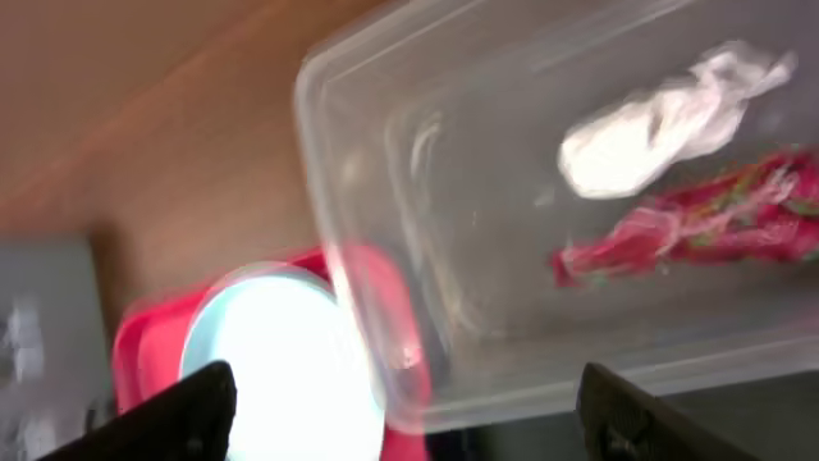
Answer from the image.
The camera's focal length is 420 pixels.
Q1. To get the crumpled tissue seen at x=659, y=122 closer to the gripper, should someone slide it left or right in the camera image?
A1. left

Q2. If the photo were read like a map with north at the top, which of the red-and-white wrapper seen at x=692, y=224 or the crumpled tissue seen at x=659, y=122 would be further north?
A2. the crumpled tissue

